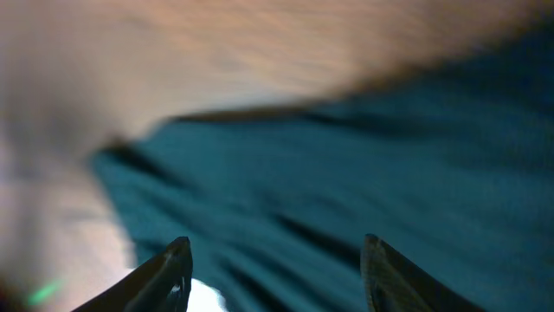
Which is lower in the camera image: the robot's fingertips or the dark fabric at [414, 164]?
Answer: the robot's fingertips
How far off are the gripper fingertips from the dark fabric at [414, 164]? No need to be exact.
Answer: 150 mm
